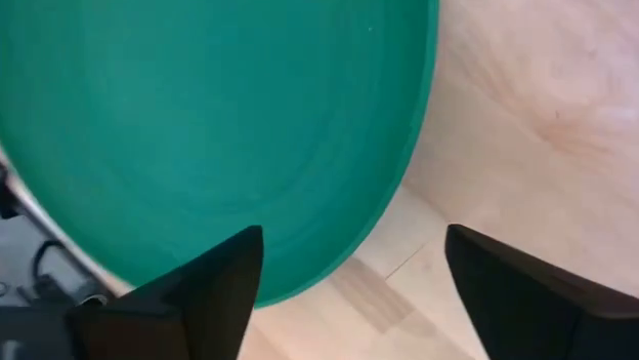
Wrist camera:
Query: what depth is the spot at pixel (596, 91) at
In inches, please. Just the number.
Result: 4.4
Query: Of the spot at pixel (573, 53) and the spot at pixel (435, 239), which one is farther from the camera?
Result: spot at pixel (435, 239)
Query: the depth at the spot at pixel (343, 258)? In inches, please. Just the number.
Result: 5.2
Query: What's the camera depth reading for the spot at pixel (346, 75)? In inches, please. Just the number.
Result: 5.4
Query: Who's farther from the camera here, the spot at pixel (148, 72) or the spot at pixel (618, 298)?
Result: spot at pixel (148, 72)
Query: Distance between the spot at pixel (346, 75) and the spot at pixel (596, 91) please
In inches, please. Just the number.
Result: 3.5
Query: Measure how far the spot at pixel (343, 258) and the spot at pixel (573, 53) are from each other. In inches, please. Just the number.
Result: 4.3
